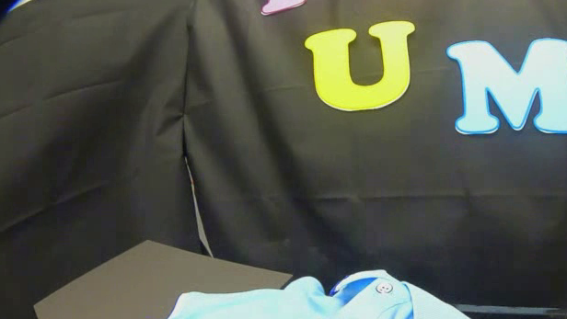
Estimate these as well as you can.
Measured in 3D, the distance from the point at (x=340, y=108) to the point at (x=410, y=1) is 17.5 inches.
The range from the camera to the point at (x=443, y=166) is 28.0 inches.
The point at (x=410, y=1) is at a depth of 28.8 inches.
In the real scene, the point at (x=340, y=96) and the point at (x=443, y=166) are separated by 15.1 inches, point to point.
The point at (x=137, y=229) sits 37.7 inches from the camera.
The point at (x=340, y=108) is at a depth of 34.7 inches.
